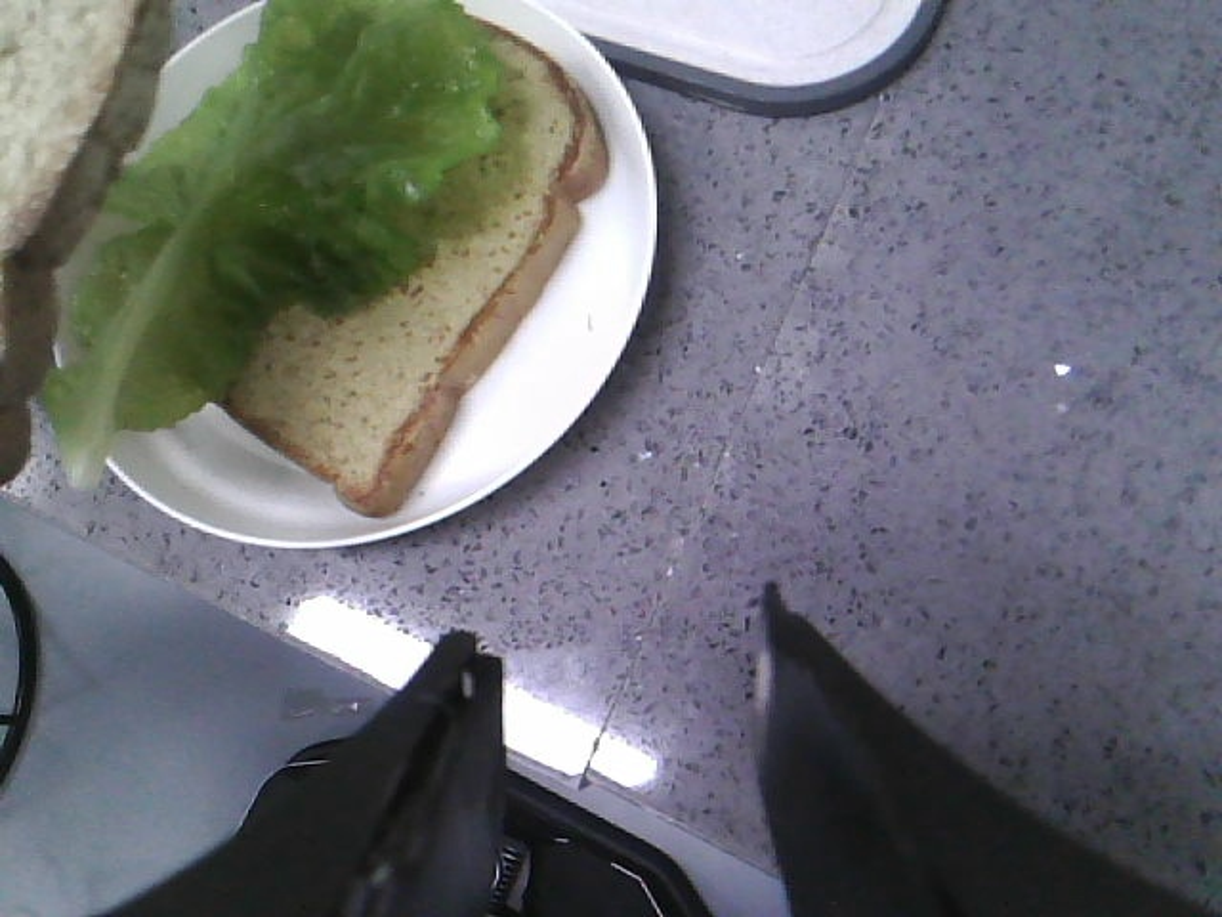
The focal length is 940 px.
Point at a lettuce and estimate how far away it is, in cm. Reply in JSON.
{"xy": [287, 195], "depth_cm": 25.7}
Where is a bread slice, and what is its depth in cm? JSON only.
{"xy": [354, 396], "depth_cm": 25.8}
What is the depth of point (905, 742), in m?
0.083
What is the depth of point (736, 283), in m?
0.271
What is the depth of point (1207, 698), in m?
0.223
